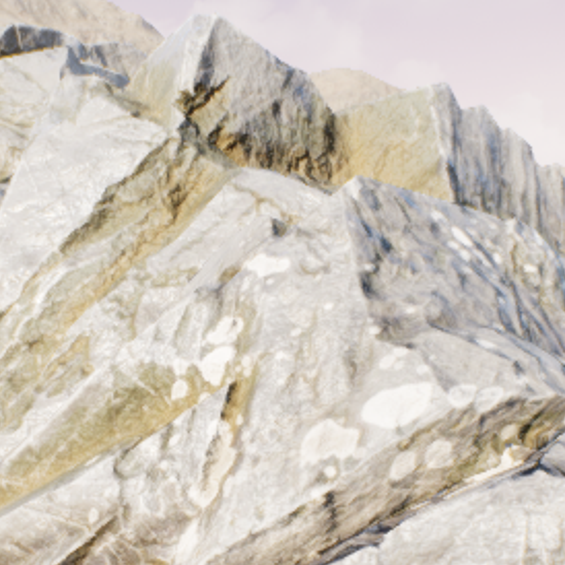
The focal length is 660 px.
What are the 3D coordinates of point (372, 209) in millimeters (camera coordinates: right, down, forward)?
(1287, -1020, 10578)

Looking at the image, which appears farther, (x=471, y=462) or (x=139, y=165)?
(x=139, y=165)

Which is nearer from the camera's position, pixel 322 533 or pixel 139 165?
pixel 322 533

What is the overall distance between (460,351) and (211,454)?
3.08 metres

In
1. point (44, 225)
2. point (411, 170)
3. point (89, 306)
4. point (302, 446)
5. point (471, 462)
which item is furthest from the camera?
point (411, 170)

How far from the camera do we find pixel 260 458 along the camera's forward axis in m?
7.14

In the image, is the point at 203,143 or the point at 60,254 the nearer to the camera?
the point at 60,254

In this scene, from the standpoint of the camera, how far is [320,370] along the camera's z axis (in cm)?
788

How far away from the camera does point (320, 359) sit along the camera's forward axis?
26.2 ft

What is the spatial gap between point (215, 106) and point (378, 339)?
1152cm

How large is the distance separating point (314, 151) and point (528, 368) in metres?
12.8

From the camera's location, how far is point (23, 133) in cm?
2170

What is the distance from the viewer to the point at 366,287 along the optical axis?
8952 mm

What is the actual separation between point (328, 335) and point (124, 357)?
2.86 metres

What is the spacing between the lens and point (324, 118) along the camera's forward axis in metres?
20.3

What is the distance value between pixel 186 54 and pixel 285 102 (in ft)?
9.94

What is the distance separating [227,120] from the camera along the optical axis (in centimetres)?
1793

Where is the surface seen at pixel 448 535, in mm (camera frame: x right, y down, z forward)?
(1478, 2286, 5882)

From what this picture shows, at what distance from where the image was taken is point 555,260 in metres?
14.7

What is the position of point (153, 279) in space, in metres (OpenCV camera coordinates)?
(-2.94, -0.02, 14.83)

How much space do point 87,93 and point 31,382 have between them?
9.48 meters

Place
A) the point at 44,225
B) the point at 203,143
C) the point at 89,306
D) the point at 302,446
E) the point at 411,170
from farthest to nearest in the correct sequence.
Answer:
the point at 411,170, the point at 203,143, the point at 44,225, the point at 89,306, the point at 302,446

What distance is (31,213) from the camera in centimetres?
1649
